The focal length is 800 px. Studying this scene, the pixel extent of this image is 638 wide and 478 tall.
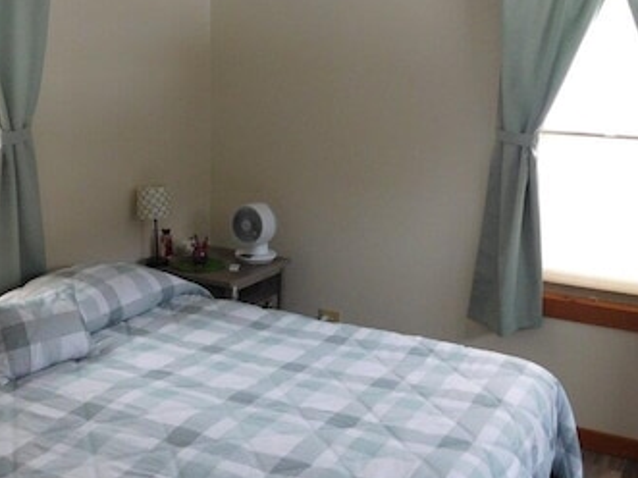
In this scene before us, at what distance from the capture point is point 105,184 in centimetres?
361

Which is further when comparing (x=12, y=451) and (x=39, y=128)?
(x=39, y=128)

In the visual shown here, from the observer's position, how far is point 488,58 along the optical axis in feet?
11.4

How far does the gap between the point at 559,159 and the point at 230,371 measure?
1734 millimetres

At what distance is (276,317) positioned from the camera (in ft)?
10.3

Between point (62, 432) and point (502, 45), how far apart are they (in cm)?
232

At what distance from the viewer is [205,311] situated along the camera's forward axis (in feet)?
10.5

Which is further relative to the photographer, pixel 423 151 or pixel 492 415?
pixel 423 151

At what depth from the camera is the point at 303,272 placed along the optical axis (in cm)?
412

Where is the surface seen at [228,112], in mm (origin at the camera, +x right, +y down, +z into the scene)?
(-480, -669, 4189)

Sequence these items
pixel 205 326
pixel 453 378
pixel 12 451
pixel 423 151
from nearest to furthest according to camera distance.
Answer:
pixel 12 451 → pixel 453 378 → pixel 205 326 → pixel 423 151

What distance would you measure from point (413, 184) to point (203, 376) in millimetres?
1589

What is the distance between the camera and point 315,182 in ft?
13.1

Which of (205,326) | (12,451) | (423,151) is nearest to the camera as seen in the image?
(12,451)

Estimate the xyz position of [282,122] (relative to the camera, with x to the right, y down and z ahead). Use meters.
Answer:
(-0.19, -0.59, 4.04)

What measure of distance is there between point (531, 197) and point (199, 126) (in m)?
1.77

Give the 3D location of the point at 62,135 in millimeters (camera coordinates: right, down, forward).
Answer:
(-1092, -441, 3367)

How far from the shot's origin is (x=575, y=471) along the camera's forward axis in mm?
2751

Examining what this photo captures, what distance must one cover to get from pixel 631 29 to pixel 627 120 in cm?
36

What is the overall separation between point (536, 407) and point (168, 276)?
5.18ft

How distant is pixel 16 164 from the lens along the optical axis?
3063 millimetres

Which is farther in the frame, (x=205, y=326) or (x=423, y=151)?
(x=423, y=151)

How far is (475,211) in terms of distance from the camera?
3.64 meters
